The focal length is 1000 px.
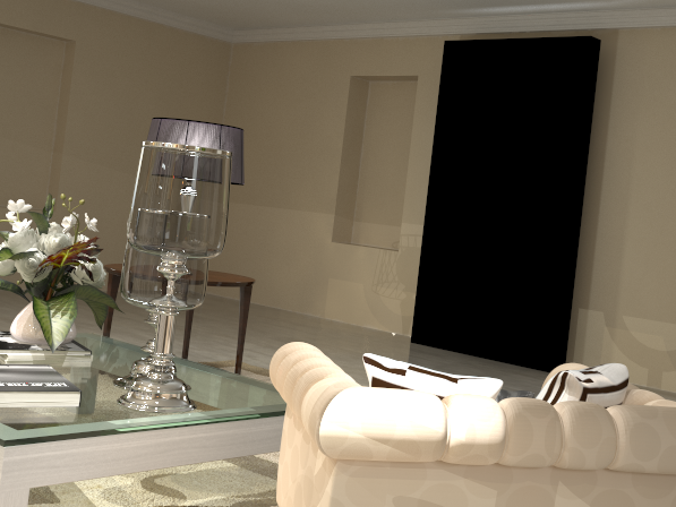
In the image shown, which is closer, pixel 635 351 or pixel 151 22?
pixel 635 351

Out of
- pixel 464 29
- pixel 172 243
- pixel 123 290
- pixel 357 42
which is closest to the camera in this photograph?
pixel 172 243

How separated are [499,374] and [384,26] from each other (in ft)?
9.97

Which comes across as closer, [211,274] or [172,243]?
[172,243]

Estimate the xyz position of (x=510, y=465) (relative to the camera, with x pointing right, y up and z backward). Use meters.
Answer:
(0.33, -0.40, -1.91)

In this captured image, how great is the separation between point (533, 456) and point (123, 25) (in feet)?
22.8

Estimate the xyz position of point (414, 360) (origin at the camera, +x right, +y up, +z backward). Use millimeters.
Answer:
(478, -658, -6217)

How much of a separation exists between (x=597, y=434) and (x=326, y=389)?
1.72ft

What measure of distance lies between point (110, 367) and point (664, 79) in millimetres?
3915

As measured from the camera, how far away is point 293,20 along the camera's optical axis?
26.7 feet

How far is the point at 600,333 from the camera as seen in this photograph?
6348 millimetres

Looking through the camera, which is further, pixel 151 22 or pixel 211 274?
pixel 151 22

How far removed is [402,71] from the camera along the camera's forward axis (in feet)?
24.9

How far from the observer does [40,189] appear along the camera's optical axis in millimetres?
7945

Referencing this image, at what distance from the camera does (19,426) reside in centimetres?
477

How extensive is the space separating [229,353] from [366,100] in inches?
123

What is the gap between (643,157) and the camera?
6188 mm

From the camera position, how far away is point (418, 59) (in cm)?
747

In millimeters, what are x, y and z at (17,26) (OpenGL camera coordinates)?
(-2361, 1680, -7481)

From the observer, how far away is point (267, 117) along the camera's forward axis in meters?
8.59

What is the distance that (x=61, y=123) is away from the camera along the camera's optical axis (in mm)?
7910

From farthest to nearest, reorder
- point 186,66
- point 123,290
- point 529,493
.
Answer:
point 186,66, point 123,290, point 529,493

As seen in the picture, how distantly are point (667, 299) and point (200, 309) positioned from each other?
11.4ft
